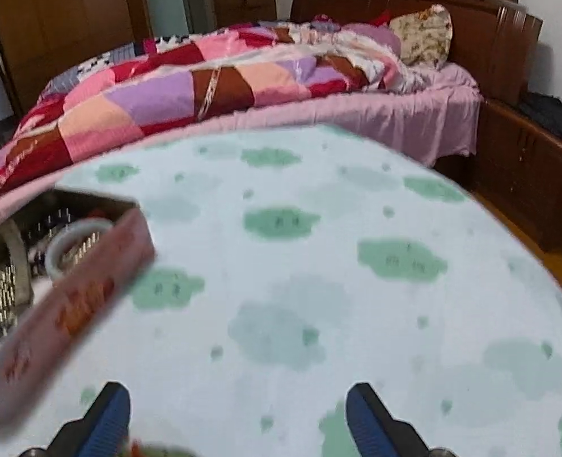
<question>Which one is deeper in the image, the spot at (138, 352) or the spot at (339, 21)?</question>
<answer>the spot at (339, 21)</answer>
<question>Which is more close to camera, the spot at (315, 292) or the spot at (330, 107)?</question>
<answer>the spot at (315, 292)</answer>
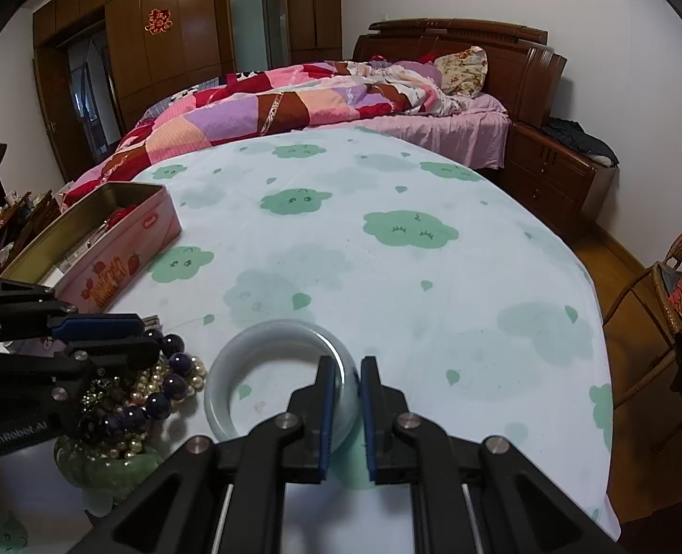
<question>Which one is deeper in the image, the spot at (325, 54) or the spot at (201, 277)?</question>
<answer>the spot at (325, 54)</answer>
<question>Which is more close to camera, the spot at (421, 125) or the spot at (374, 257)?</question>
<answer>the spot at (374, 257)</answer>
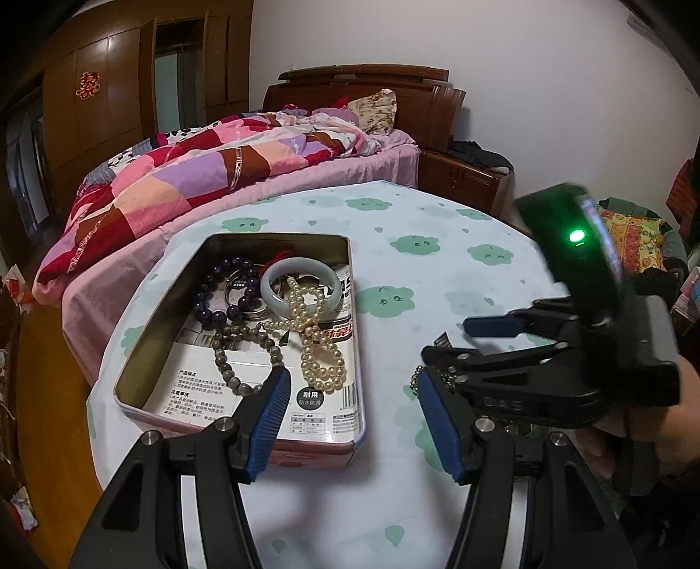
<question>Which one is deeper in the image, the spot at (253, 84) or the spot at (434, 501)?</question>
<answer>the spot at (253, 84)</answer>
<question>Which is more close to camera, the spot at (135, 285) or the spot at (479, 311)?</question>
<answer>the spot at (479, 311)</answer>
